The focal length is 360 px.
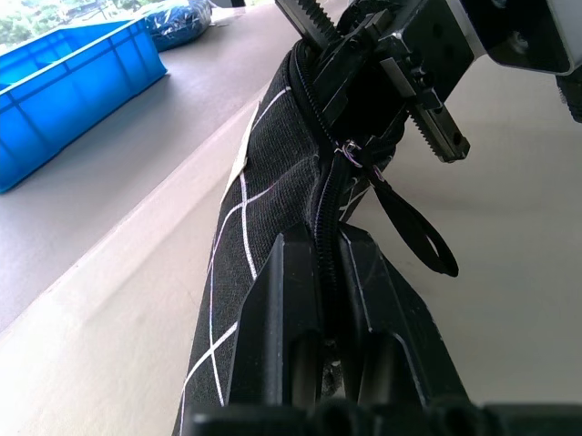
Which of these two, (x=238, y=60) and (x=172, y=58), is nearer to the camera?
(x=238, y=60)

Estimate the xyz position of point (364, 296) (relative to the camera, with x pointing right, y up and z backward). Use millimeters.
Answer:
(14, -15, -66)

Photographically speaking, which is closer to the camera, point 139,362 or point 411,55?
point 411,55

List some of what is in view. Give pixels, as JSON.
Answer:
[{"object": "black pull strap", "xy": [409, 228]}]

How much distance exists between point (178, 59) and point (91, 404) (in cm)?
52.8

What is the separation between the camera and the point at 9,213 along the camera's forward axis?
1.090ft

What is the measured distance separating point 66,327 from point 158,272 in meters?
0.062

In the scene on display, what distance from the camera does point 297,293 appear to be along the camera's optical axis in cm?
6.5

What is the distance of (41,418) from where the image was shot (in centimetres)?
17.6

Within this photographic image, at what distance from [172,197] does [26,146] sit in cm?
21.5

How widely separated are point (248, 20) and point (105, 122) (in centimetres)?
34.9

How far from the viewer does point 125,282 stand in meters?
0.236

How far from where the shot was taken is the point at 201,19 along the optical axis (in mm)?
594

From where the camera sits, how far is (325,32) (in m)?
0.137

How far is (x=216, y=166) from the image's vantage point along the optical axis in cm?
31.6

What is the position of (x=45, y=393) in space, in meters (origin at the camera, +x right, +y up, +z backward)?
(-0.131, -0.094, -0.186)

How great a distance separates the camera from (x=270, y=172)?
0.408 ft

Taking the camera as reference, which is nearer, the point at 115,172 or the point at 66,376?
the point at 66,376
